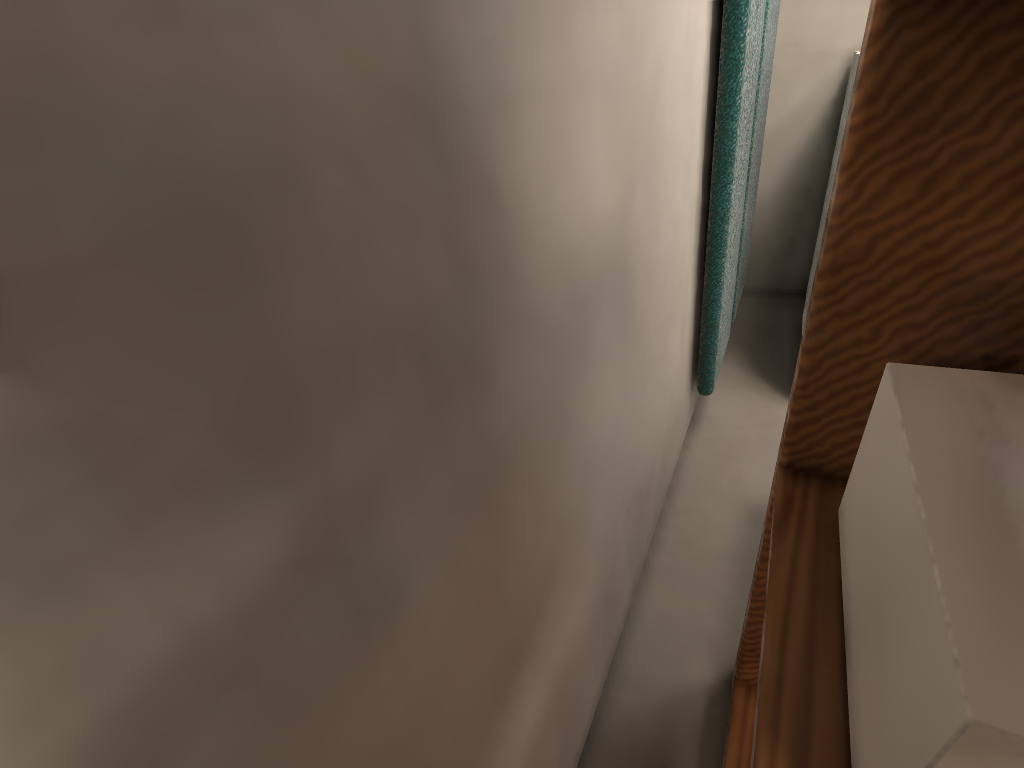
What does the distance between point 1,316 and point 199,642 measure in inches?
5.53

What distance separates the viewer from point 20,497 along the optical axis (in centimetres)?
13.4

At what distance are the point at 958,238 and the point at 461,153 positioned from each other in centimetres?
39.2

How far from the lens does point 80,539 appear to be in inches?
5.80

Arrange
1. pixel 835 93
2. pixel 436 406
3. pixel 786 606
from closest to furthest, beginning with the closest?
pixel 436 406 < pixel 786 606 < pixel 835 93

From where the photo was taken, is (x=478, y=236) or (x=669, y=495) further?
(x=669, y=495)

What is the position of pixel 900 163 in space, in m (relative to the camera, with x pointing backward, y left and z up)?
(-0.347, -0.301, 0.171)

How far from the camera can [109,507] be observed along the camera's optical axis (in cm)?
15.3

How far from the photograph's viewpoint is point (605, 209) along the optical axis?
0.530 m

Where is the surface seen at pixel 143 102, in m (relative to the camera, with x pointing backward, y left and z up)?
(-0.146, 0.120, 0.092)

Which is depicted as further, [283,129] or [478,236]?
[478,236]

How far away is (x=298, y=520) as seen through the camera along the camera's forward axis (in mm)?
220

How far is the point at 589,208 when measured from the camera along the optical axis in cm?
48.7

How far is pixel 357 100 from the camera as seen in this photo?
216 mm

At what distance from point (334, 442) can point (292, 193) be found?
119 mm

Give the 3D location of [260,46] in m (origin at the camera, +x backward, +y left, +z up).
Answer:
(-0.175, 0.098, 0.131)

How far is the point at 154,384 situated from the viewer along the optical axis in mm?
159

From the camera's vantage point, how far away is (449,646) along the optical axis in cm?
35.9

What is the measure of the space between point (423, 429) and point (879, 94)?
1.354ft

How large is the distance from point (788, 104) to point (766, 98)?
0.366m

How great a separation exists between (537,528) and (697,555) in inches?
31.07

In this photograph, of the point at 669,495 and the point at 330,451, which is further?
the point at 669,495

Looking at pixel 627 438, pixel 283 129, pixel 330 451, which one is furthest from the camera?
pixel 627 438
